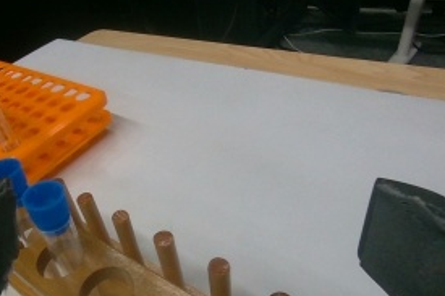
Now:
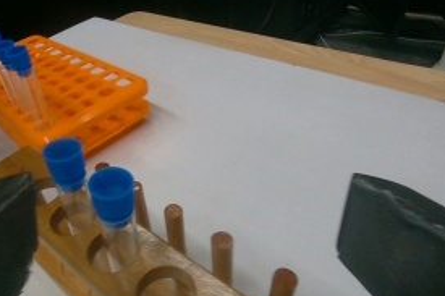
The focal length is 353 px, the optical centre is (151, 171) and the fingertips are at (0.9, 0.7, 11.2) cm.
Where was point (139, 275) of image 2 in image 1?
[84, 278]
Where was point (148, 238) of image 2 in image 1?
[89, 243]
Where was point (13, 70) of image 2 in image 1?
out of view
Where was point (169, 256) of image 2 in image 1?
[110, 258]
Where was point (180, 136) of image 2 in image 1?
[141, 145]
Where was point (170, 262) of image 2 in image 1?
[111, 263]
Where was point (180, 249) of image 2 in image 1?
[132, 252]
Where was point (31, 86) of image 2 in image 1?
out of view
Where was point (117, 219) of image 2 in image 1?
[53, 228]
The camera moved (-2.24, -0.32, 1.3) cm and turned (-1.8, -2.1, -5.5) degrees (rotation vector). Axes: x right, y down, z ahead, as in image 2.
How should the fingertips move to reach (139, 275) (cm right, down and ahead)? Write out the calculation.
Match in image 1: (84, 278)
Lens distortion: small
Without the rotation = (84, 278) rotated by (1.8, 2.1, 5.5) degrees = (89, 259)
Parallax in x = 89 − 139 = -50 px
Pixels from centre = 89 − 151 = -62 px
Depth = (focal length × move right − pixels from centre × move ahead) / parallax = (353 × (-2.24) − (-62) × 1.3) / (-50) = (-790.72 − (-80.6)) / (-50) = -710.12 / (-50) = 14.2 cm
Right of the camera = (x − centre x) × depth / focal length = (139 − 151) × 14.2 / 353 = -0.5 cm
Down from the camera = (y − centre y) × depth / focal length = (275 − 171) × 14.2 / 353 = 4.2 cm
From the fingertips = (right, down, depth) − fingertips = (-0.5, 4.2, 14.2) − (0.9, 0.7, 11.2) = (-1.4, 3.5, 3.0) cm
Between the fingers? no
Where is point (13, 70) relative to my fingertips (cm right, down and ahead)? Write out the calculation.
Match in image 1: out of view, so can't triangulate
Depth by eye ≈ 27.9 cm
Right of the camera = (x − centre x) × depth / focal length = (13 − 151) × 27.9 / 353 = -10.9 cm
Down from the camera = (y − centre y) × depth / focal length = (70 − 171) × 27.9 / 353 = -8.0 cm
From the fingertips = (right, down, depth) − fingertips = (-10.9, -8.0, 27.9) − (0.9, 0.7, 11.2) = (-11.8, -8.7, 16.7) cm
Between the fingers? no
